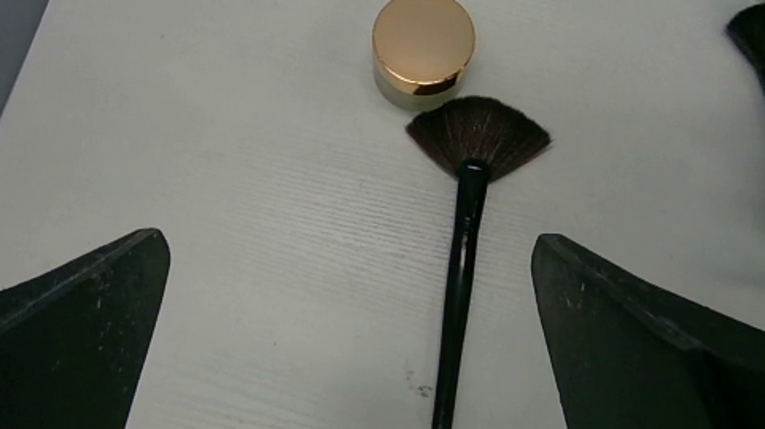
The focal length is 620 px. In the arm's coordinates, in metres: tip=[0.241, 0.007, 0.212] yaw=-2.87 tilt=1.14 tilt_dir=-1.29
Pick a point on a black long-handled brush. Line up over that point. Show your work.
Black long-handled brush: at (479, 139)
Where the gripper would land: (365, 298)
Gap right in the picture ≈ 0.064 m
Gap up in the picture ≈ 0.088 m
Picture right, in the arm's axes = (cos(yaw), sin(yaw)) = (cos(-2.87), sin(-2.87)) = (-0.963, -0.268)
Picture up, in the arm's axes = (-sin(yaw), cos(yaw)) = (0.268, -0.963)
Move = gap right × picture right + gap up × picture up = 0.064 × (-0.963, -0.268) + 0.088 × (0.268, -0.963) = (-0.038, -0.102) m
Target = tip + move = (0.241, 0.007) + (-0.038, -0.102) = (0.203, -0.095) m
Distance to move = √((-0.038)² + (-0.102)²) = 0.109 m
Lined up already (within 0.02 m)? 0.109 ≥ 0.02, so no
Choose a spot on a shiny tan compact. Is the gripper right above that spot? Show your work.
Shiny tan compact: at (422, 35)
Where the gripper would land: (365, 298)
Gap right in the picture ≈ 0.030 m
Gap up in the picture ≈ 0.133 m
Picture right, in the arm's axes = (cos(yaw), sin(yaw)) = (cos(-2.87), sin(-2.87)) = (-0.963, -0.268)
Picture up, in the arm's axes = (-sin(yaw), cos(yaw)) = (0.268, -0.963)
Move = gap right × picture right + gap up × picture up = 0.030 × (-0.963, -0.268) + 0.133 × (0.268, -0.963) = (0.007, -0.136) m
Target = tip + move = (0.241, 0.007) + (0.007, -0.136) = (0.248, -0.129) m
Distance to move = √(0.007² + (-0.136)²) = 0.136 m
Lined up (within 0.02 m)? 0.136 ≥ 0.02, so no
